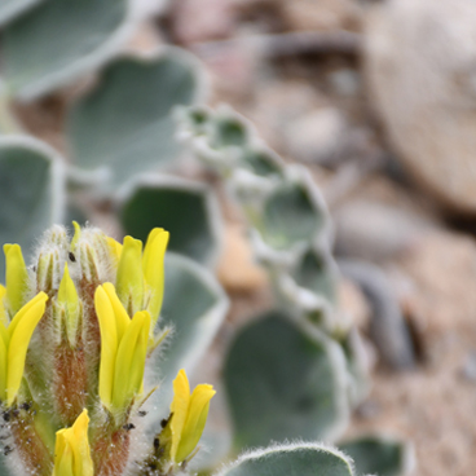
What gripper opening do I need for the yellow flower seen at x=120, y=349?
0.7 cm

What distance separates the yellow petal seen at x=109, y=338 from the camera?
22.3 cm

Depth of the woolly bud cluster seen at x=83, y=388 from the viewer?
23.5 cm

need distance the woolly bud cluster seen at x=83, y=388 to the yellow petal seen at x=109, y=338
1.5 cm

